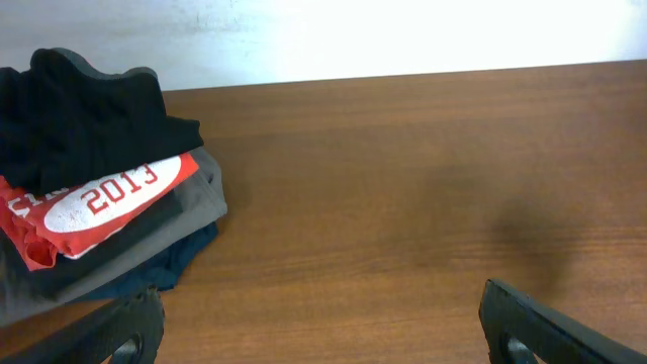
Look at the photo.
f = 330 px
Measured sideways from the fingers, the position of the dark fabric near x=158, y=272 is 201 millimeters to the left.
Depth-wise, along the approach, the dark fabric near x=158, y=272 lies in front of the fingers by 235 millimeters.
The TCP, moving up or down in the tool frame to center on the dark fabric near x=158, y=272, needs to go 199 millimeters down.
